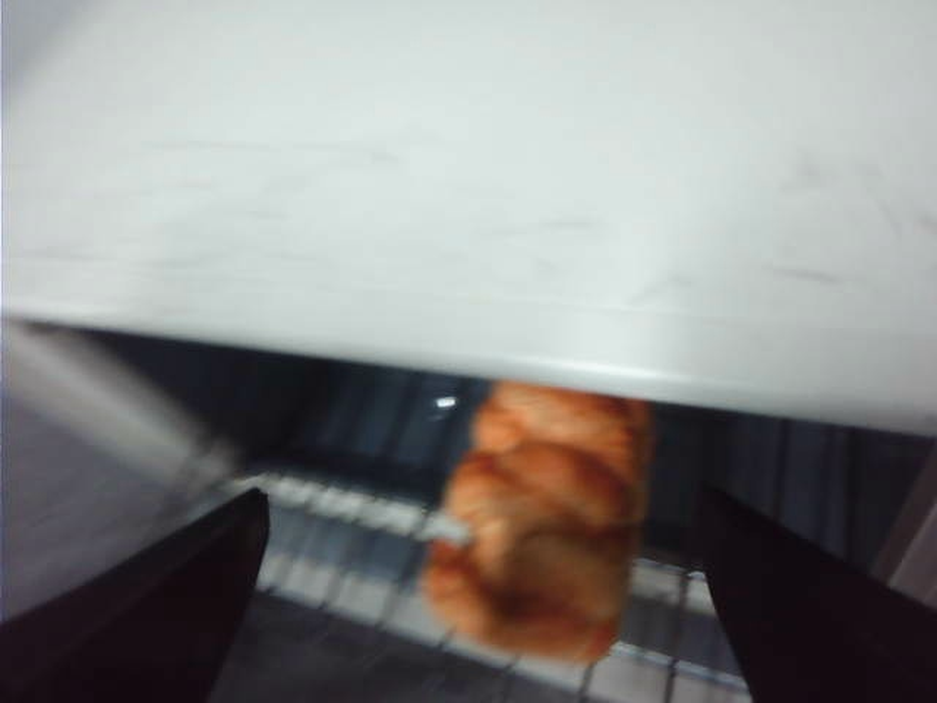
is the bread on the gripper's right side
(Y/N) Y.
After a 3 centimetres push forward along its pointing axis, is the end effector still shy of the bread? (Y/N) Y.
